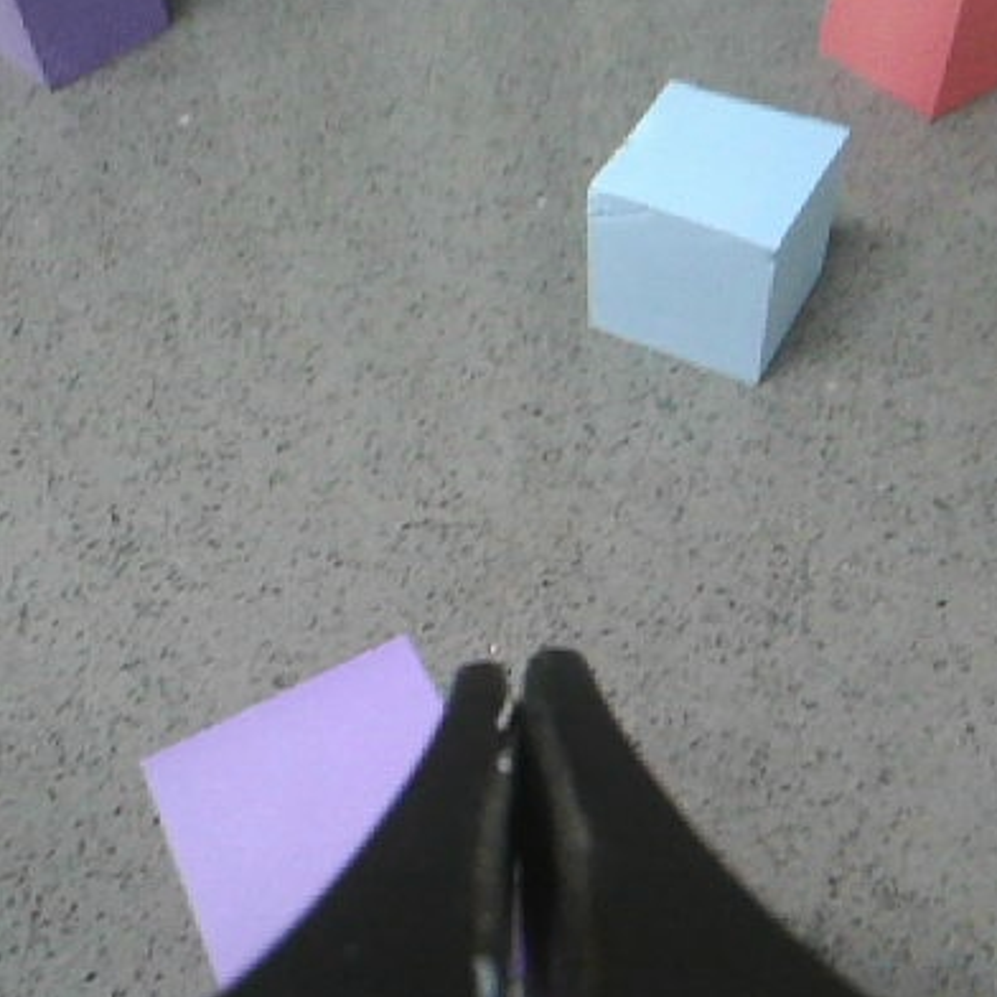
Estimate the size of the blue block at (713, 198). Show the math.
True span ~ 8.1 cm
Opposite edges: (672, 354), (739, 101)
Span in pixels = sqrt((739 - 672)**2 + (354 - 101)**2) = 262 px
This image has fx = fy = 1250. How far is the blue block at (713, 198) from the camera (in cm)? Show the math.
Distance from the camera = focal length * true span / span in pixels = 1250 * 8.1 / 262 = 38.6 cm
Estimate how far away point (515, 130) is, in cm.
48.3
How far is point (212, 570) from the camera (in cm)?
36.0
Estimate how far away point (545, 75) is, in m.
0.505
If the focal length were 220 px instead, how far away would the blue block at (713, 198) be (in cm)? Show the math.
Distance from the camera = focal length * true span / span in pixels = 220 * 8.1 / 262 = 6.8 cm
